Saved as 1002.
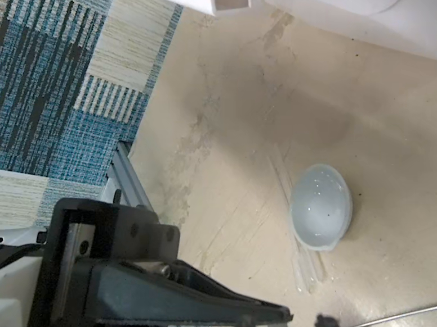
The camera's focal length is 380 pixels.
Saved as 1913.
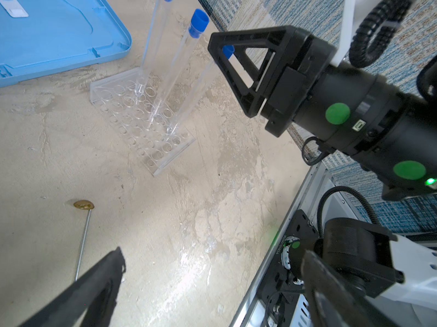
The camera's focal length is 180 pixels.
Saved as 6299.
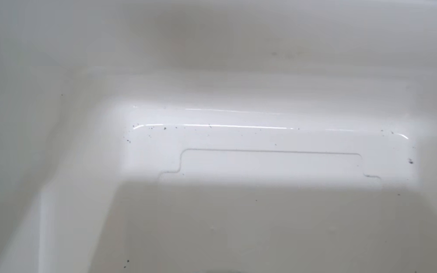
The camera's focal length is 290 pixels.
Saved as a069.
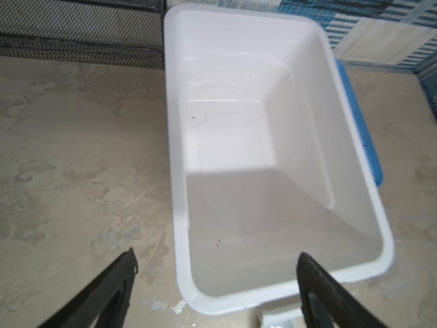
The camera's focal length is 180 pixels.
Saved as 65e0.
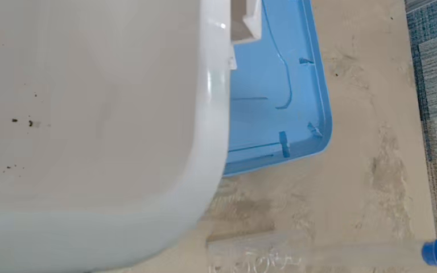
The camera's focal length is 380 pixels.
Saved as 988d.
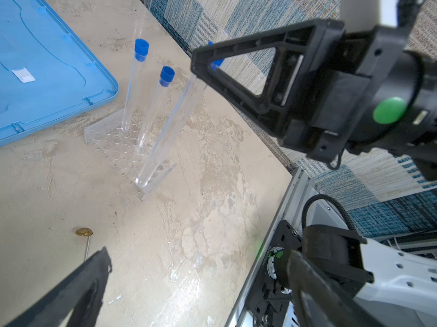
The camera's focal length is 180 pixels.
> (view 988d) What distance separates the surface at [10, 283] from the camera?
17.7cm
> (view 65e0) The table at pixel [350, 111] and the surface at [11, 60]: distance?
34.8cm
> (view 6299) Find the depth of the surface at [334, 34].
13.2cm
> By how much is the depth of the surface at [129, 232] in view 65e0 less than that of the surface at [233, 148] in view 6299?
16.1cm
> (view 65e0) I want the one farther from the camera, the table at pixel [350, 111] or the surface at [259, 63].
The table at pixel [350, 111]
